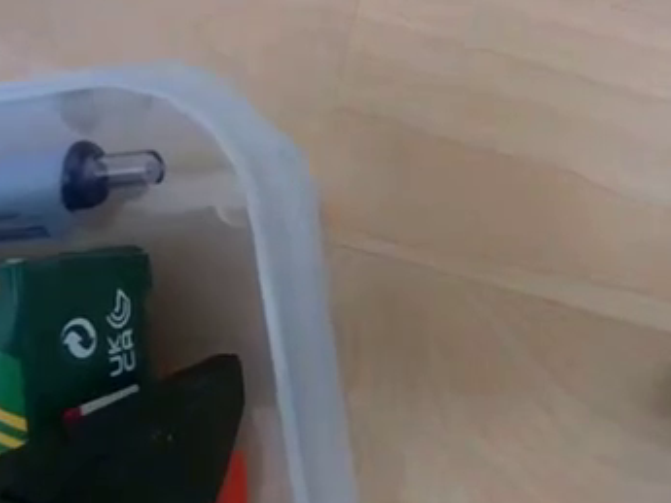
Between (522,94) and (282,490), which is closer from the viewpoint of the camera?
(522,94)

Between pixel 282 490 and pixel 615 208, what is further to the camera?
pixel 282 490

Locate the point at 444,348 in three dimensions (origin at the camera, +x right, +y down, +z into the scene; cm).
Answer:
(1.8, 1.6, 10.3)

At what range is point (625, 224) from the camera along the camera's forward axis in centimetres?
9.3

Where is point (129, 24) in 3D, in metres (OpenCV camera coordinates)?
(-0.031, -0.035, 0.102)

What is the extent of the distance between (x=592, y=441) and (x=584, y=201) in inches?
1.62

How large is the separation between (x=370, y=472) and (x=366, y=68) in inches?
2.69

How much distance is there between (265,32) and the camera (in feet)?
0.321

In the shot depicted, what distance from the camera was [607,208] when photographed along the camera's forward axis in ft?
0.304

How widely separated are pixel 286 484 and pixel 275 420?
0.041 ft

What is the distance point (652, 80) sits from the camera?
0.088 metres

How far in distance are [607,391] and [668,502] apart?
0.024 m

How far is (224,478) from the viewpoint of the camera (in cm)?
10.1

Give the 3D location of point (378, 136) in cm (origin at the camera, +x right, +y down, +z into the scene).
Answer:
(0.7, -1.8, 9.8)

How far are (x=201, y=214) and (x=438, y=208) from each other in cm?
4.0

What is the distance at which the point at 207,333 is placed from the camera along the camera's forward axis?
0.112 meters

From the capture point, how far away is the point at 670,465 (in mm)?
99

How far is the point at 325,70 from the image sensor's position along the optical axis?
9.7 cm

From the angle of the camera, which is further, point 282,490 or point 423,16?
point 282,490

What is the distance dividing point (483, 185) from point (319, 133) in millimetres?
27

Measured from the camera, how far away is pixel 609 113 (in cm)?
9.0
